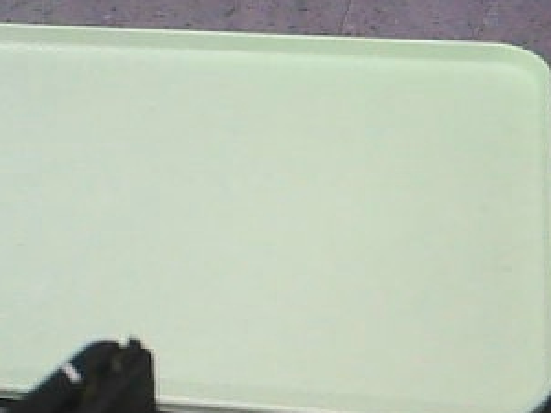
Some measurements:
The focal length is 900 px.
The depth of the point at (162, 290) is 0.392 meters.
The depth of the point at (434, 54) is 0.511 meters.
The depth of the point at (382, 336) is 0.359 meters.
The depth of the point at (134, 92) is 0.510 meters.
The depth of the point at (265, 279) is 0.391 meters.
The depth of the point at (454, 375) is 0.340 meters.
